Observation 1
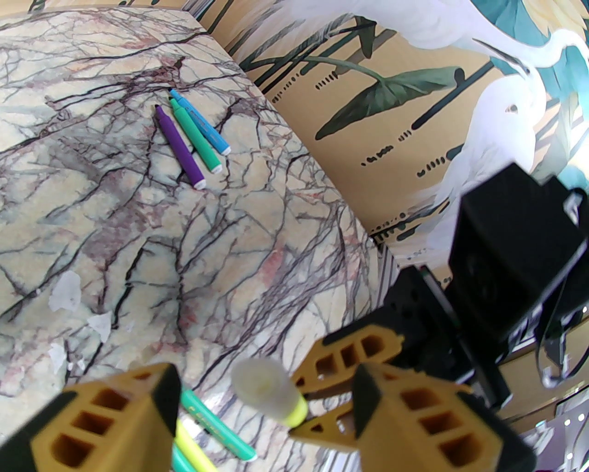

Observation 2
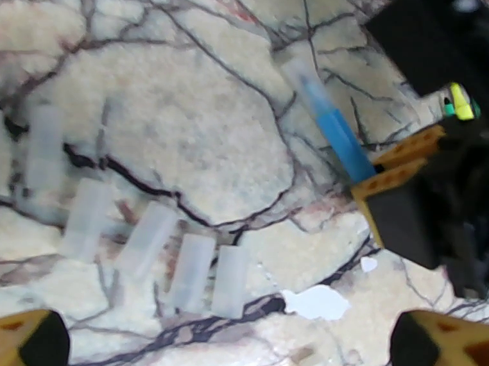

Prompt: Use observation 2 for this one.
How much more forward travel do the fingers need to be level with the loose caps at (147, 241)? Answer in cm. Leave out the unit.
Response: 8.0

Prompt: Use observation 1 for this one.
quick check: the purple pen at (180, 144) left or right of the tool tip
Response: left

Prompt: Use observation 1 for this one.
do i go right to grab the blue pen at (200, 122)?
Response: No

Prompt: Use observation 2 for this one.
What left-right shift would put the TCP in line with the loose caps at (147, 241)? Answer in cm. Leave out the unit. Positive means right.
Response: -2.8

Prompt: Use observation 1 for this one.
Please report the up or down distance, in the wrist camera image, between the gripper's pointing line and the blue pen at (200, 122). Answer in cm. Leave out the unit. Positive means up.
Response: 3.1

